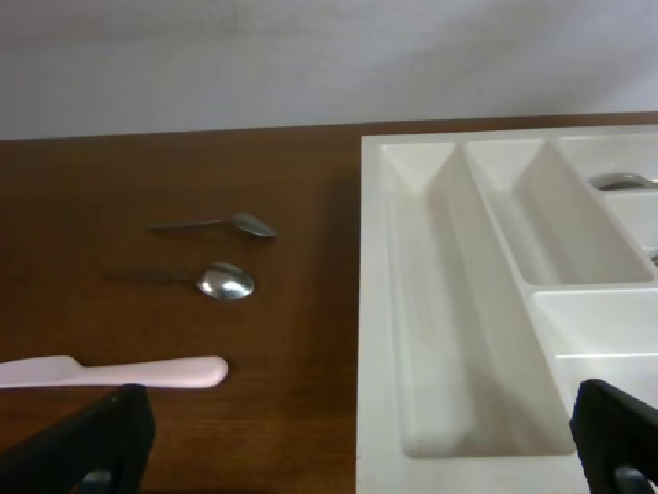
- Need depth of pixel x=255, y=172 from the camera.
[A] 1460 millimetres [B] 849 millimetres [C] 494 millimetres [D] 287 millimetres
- C
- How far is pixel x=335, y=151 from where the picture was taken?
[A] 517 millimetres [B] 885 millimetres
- A
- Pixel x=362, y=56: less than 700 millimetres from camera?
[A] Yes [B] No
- A
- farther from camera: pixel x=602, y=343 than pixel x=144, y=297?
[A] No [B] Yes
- A
